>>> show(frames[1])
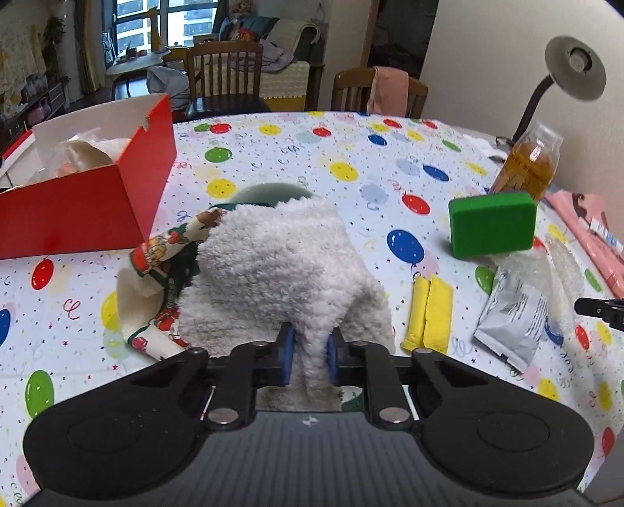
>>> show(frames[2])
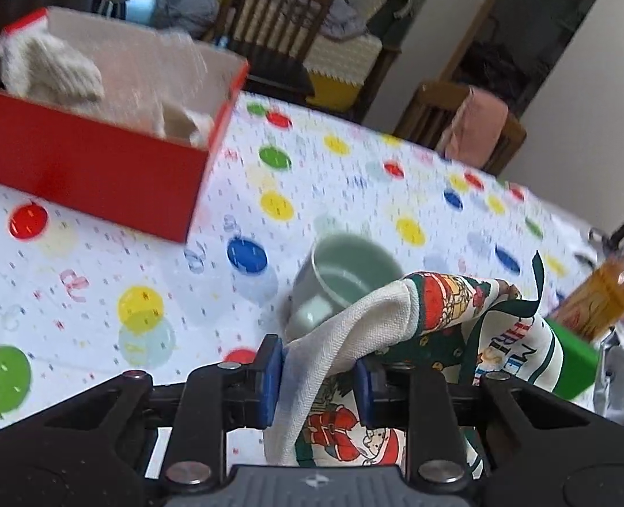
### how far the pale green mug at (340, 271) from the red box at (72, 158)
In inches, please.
9.7 inches

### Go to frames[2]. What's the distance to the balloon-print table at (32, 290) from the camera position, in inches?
11.0 inches

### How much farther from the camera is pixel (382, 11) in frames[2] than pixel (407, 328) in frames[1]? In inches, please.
60.6 inches

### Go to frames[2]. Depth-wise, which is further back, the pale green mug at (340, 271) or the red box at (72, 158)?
the pale green mug

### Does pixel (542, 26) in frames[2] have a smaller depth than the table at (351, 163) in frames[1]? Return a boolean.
false

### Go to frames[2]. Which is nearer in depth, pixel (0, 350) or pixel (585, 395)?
pixel (0, 350)

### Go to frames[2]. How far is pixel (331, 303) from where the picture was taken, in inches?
11.8 inches

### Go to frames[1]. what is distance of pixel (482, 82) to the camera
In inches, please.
28.7 inches

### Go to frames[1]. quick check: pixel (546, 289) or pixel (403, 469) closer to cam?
pixel (403, 469)

